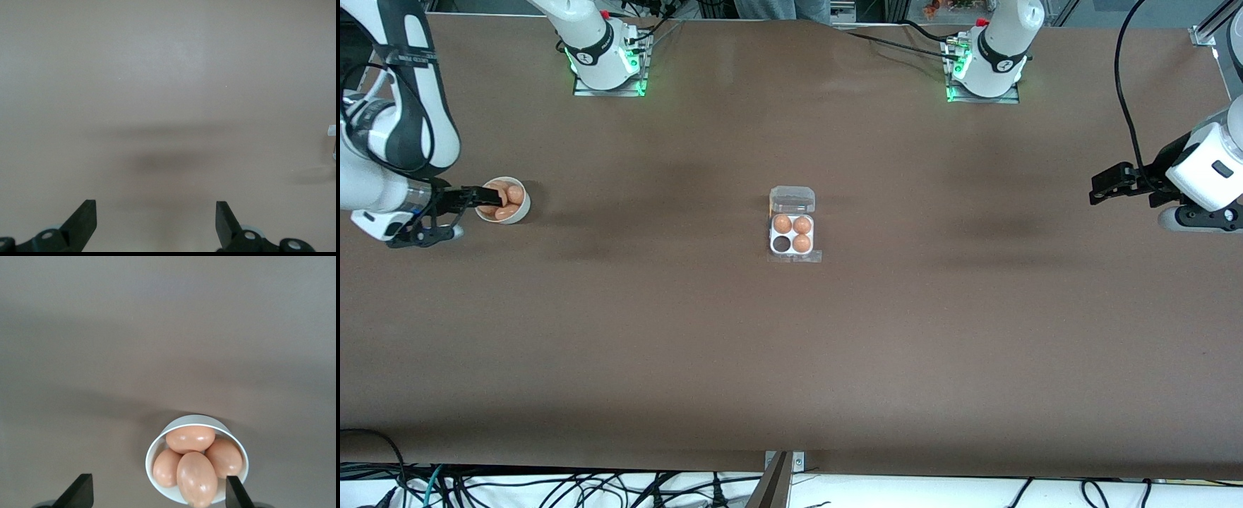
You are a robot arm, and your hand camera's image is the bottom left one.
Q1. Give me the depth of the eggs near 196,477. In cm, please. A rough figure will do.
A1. Its depth is about 24 cm.

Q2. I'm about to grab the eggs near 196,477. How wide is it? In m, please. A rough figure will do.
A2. It's about 0.04 m across.

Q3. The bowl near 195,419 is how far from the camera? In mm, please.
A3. Its depth is about 259 mm.

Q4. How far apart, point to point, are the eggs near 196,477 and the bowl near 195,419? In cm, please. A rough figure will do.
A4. Around 6 cm, point to point.

